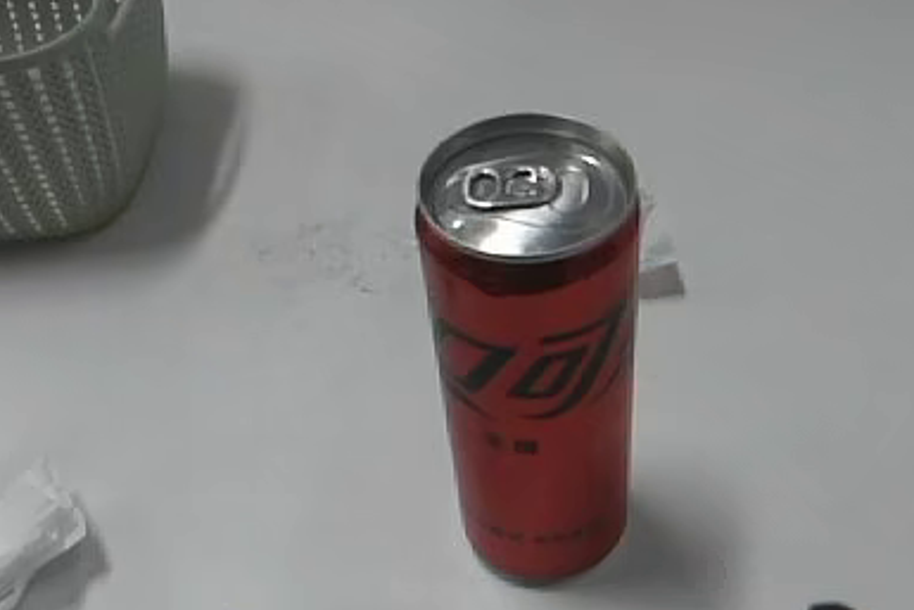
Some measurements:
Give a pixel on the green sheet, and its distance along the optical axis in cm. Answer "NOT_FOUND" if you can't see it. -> NOT_FOUND
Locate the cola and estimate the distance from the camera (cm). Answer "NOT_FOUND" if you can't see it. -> <525, 350>, 28.9 cm
